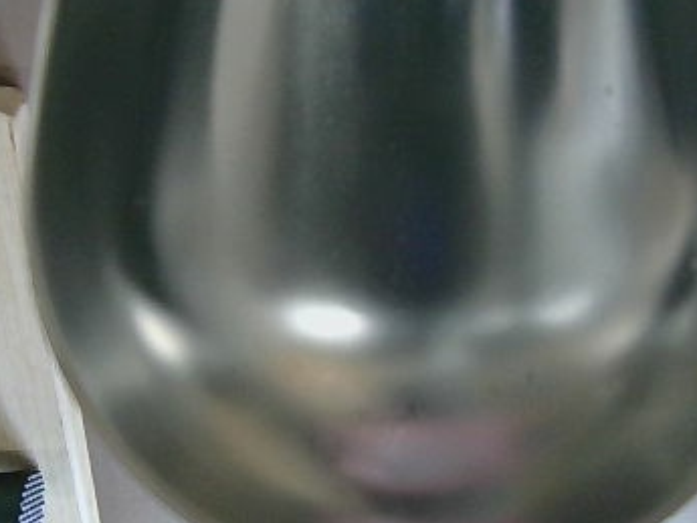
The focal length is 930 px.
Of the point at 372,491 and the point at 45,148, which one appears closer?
the point at 372,491

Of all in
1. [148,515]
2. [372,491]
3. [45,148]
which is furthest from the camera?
[148,515]

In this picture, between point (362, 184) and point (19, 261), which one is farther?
point (19, 261)

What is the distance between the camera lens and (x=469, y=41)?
0.10 metres

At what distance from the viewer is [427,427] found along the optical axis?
3.39 inches

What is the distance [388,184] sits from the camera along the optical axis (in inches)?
3.69

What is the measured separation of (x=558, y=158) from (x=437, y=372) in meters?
0.03

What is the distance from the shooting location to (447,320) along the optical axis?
90 mm

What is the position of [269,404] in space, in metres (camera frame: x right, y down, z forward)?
(-0.007, 0.014, 0.088)

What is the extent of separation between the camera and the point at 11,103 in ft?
0.95

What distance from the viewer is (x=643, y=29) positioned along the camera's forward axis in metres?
0.11

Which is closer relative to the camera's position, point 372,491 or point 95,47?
point 372,491

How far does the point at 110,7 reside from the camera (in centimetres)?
10.9

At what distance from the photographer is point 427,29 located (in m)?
0.10

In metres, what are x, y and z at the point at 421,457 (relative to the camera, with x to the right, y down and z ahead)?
(0.007, 0.018, 0.085)

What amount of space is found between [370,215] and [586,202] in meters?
0.02

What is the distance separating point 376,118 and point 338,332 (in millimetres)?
23

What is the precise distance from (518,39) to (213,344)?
0.05m

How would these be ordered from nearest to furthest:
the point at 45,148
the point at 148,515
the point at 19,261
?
the point at 45,148, the point at 19,261, the point at 148,515

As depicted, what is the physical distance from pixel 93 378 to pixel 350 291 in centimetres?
3.0

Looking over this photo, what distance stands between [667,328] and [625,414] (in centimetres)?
1.1

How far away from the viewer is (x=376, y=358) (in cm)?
8.8

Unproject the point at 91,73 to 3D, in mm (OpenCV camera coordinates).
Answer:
(-29, -21, 106)
